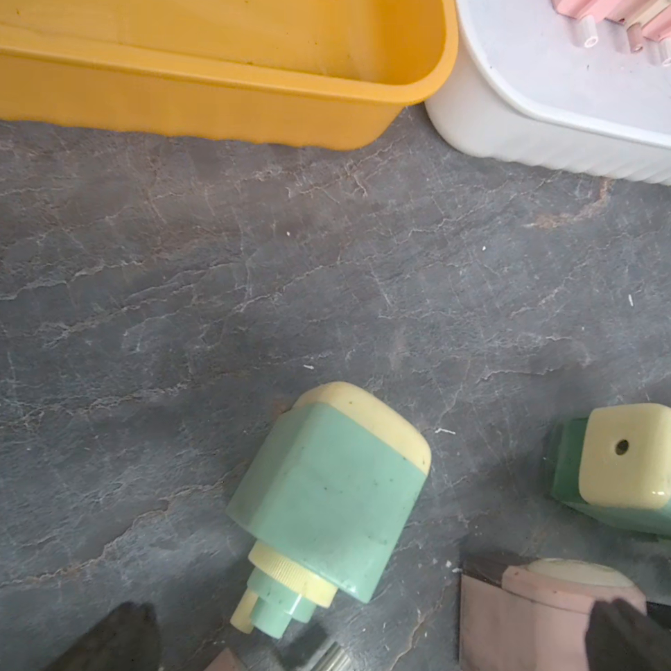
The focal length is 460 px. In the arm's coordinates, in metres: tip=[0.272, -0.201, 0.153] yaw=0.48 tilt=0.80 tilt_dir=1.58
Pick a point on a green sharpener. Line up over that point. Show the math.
Green sharpener: at (334, 493)
Going straight down, the gripper lands at: (279, 561)
Gap right in the picture ~ 0.018 m
Gap up in the picture ~ 0.021 m
Picture right, in the arm's axes = (cos(yaw), sin(yaw)) = (cos(0.48), sin(0.48)) = (0.887, 0.462)
Picture up, in the arm's axes = (-sin(yaw), cos(yaw)) = (-0.462, 0.887)
Move = gap right * picture right + gap up * picture up = 0.018 * (0.887, 0.462) + 0.021 * (-0.462, 0.887) = (0.006, 0.027) m
New position = tip + move = (0.272, -0.201) + (0.006, 0.027) = (0.278, -0.174) m
Length of the move = sqrt(0.006**2 + 0.027**2) = 0.028 m
Lined up already (within 0.02 m)? 0.028 >= 0.02, so no
